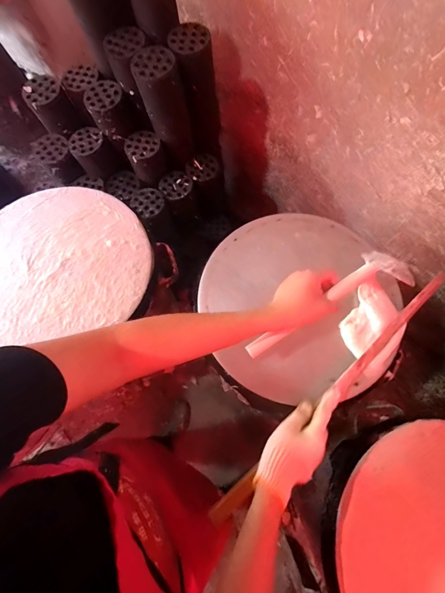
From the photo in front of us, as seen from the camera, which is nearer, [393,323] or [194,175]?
[393,323]

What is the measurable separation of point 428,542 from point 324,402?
0.784 feet

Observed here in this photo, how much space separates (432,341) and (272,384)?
1.13 m

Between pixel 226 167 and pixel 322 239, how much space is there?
77.5cm

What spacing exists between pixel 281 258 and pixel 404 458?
386mm

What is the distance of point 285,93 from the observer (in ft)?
2.85

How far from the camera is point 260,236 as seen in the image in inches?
24.02

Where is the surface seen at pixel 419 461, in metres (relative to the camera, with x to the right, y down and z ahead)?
(0.305, 0.255, 0.462)

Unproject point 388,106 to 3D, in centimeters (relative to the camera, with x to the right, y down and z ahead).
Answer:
(40.1, -45.9, 72.2)

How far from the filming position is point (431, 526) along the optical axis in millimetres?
438

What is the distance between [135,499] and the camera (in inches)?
16.20

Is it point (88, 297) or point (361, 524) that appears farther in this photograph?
point (88, 297)

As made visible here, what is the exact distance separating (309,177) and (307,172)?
2.1 centimetres

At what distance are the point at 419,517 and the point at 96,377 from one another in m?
0.51

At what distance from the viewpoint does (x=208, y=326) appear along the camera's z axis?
1.215ft

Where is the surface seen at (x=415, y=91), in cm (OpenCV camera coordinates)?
(42.9, -45.7, 66.5)

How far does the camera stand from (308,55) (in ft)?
2.45

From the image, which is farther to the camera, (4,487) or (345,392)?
(345,392)

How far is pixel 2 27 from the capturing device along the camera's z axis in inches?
55.16

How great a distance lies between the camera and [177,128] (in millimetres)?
803

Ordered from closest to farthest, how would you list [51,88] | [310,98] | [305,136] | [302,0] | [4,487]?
[4,487] < [302,0] < [51,88] < [310,98] < [305,136]

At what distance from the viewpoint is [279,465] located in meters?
0.39

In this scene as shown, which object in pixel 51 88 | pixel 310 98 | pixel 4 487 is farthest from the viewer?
pixel 310 98
